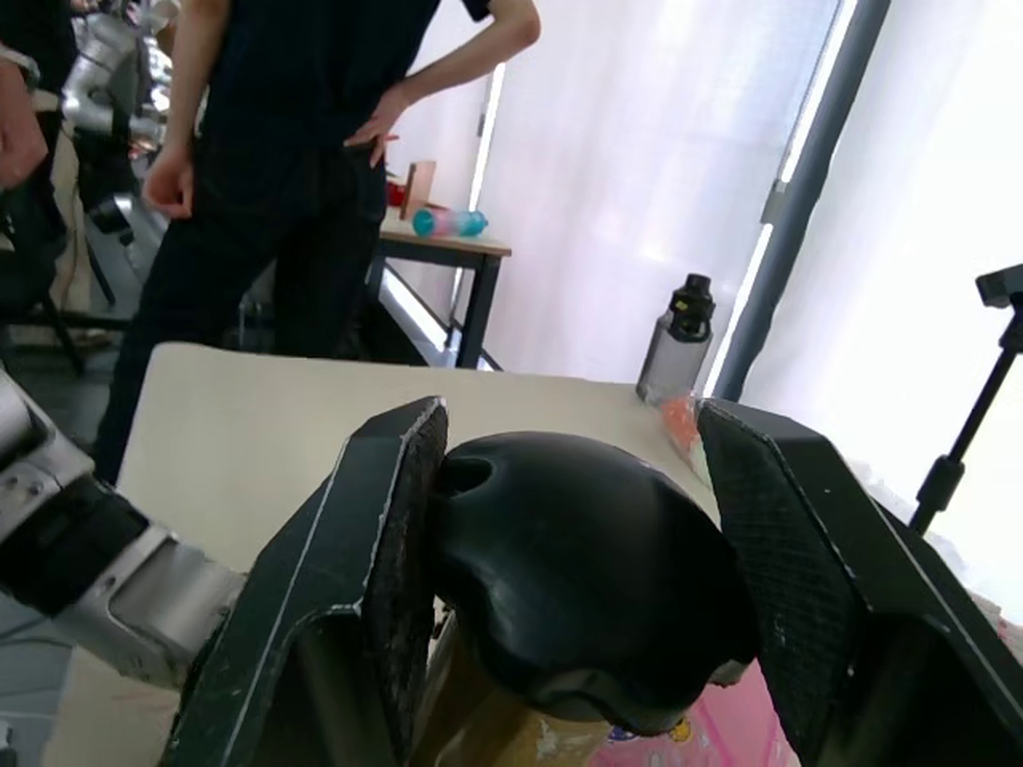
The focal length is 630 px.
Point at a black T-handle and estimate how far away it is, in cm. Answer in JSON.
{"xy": [584, 577], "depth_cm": 7.0}
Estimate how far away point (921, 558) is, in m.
0.061
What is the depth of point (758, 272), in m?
1.069
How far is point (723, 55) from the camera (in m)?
1.222
